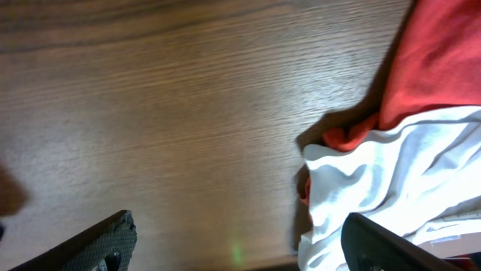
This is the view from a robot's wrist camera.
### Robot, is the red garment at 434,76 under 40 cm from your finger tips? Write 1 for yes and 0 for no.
1

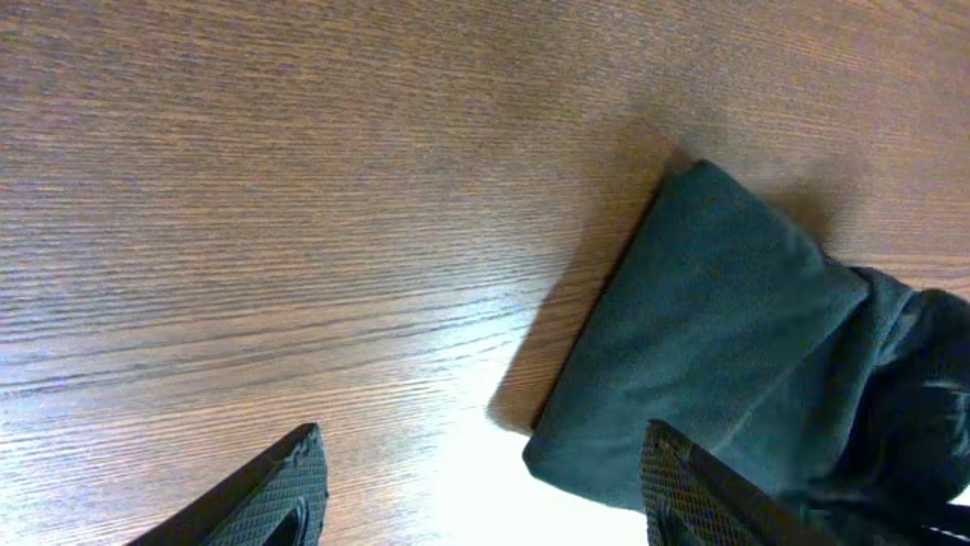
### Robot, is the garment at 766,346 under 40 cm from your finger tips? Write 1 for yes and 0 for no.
1

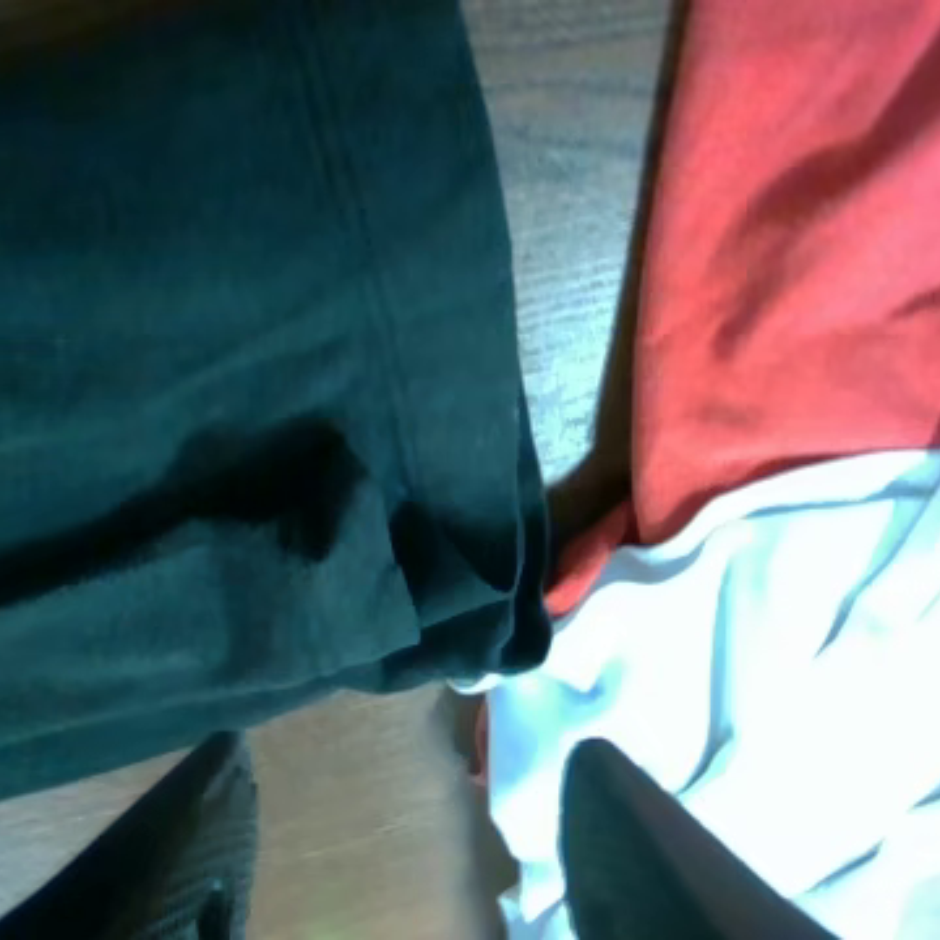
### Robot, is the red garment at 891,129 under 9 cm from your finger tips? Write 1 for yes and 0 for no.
0

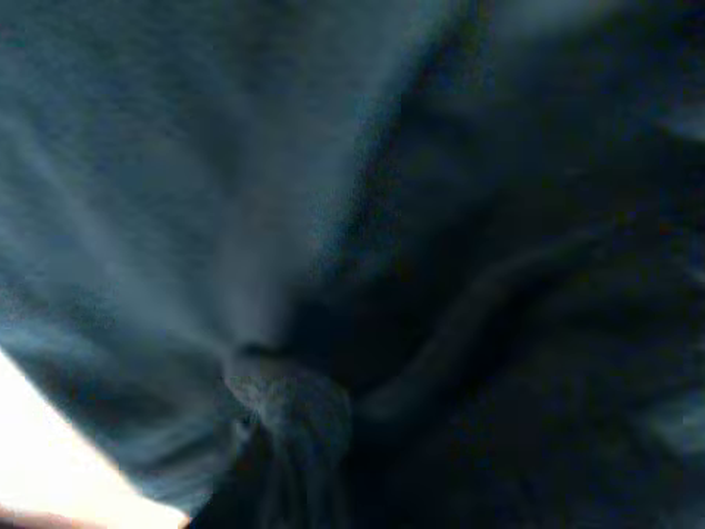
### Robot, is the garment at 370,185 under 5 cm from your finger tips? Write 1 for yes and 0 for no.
0

